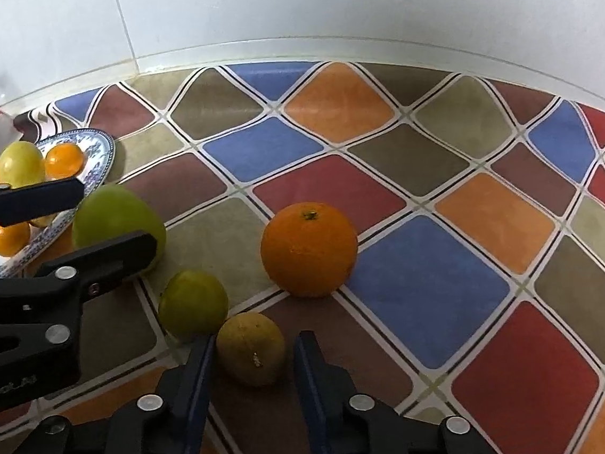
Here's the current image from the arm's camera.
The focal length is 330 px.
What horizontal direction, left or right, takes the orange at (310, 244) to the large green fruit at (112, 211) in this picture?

left

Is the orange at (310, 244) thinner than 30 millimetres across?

no

